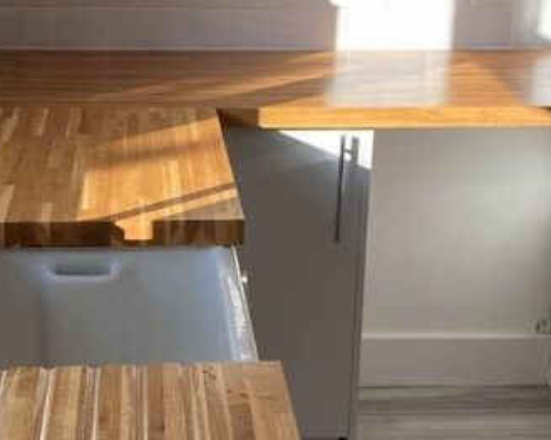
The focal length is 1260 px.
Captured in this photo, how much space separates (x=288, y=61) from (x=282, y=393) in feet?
5.65

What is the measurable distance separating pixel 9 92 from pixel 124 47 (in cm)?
50

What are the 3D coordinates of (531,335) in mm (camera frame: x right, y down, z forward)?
(666, 303, 3348)

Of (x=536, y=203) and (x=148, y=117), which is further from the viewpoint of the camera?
(x=536, y=203)

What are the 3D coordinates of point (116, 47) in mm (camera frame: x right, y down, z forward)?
(-383, -416, 3017)

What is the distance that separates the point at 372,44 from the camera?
3.07 m

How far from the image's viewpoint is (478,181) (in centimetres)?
320

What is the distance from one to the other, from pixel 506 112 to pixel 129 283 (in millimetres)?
977

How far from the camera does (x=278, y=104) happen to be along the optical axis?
2502 mm

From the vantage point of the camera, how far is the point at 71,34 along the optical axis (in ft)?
9.82

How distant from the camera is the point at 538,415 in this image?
3241 mm

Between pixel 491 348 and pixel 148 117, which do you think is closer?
pixel 148 117

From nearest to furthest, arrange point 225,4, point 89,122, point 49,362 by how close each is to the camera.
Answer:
point 49,362
point 89,122
point 225,4

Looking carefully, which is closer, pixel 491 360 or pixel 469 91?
pixel 469 91

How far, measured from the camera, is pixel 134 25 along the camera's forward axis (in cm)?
301

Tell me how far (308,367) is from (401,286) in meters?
0.57

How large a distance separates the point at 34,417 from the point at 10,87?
1517 mm

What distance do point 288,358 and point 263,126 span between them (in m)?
0.57

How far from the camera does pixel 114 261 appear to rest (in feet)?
6.09

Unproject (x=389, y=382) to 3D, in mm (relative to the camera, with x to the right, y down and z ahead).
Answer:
(300, 431, 3361)

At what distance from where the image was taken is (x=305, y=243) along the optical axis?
2655mm

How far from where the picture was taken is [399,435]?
10.2 feet

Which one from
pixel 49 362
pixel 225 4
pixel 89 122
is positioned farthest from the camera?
pixel 225 4
